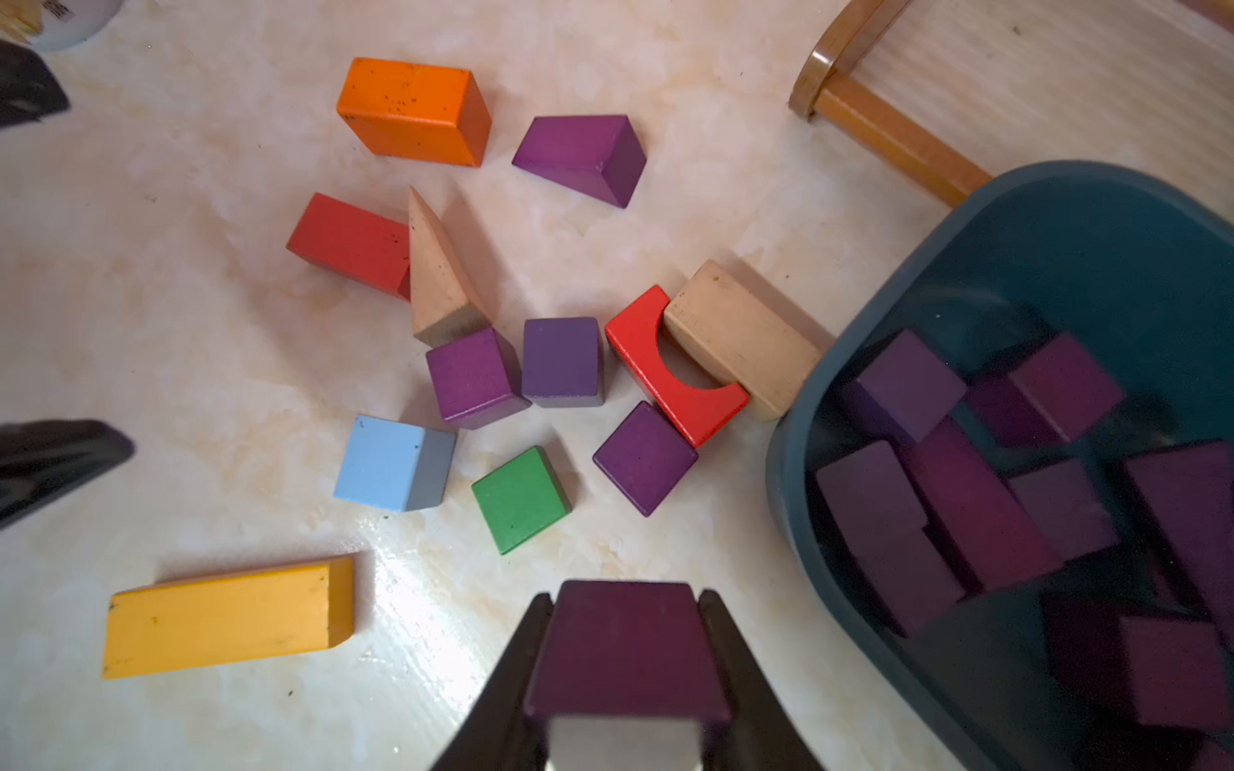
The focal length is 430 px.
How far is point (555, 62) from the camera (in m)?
0.23
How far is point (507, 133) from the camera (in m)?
0.22
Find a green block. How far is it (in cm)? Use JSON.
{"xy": [520, 493], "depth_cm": 17.3}
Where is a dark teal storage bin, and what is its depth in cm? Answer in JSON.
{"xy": [1077, 247], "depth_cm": 15.6}
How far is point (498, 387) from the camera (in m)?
0.17
